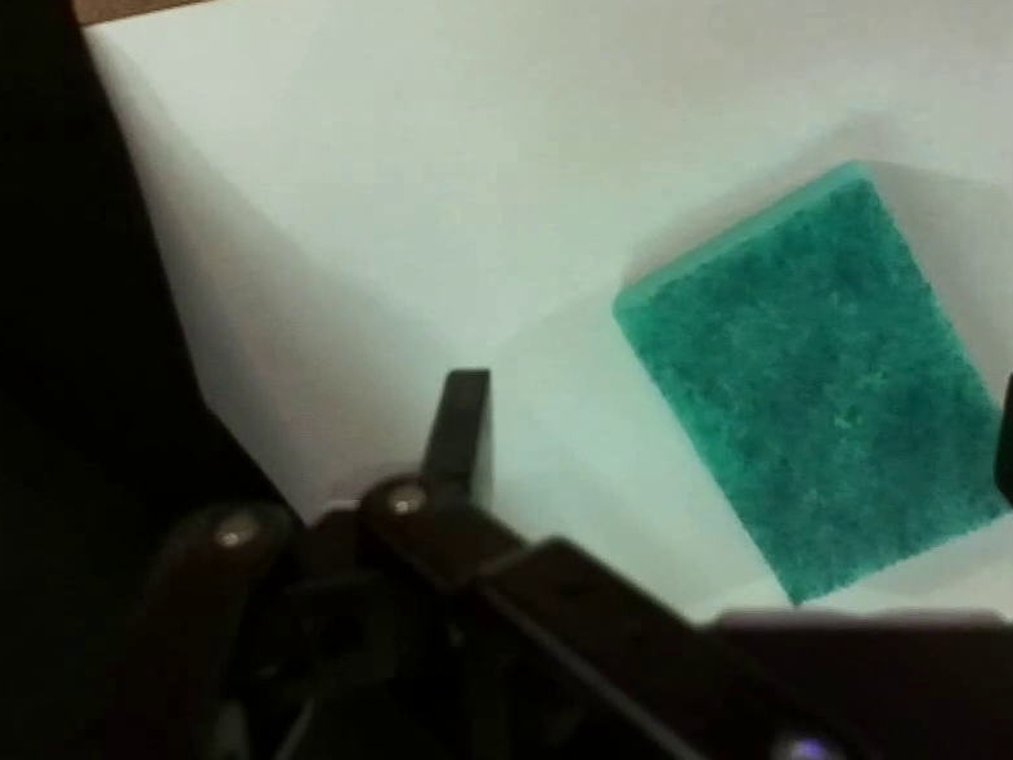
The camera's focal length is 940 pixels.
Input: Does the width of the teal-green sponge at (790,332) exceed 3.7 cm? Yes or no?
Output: Yes.
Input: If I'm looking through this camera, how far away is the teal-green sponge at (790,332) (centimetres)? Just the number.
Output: 20.9
